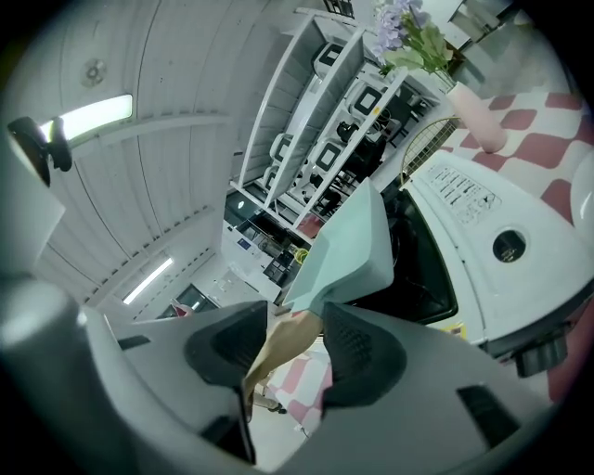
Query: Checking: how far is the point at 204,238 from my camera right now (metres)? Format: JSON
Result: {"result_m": 3.51}
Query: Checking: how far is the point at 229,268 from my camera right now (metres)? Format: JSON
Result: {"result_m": 4.03}
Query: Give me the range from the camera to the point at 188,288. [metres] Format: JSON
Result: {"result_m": 3.42}
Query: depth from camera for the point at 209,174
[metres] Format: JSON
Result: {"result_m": 2.28}
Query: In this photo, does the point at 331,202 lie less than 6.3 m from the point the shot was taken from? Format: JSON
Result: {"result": true}
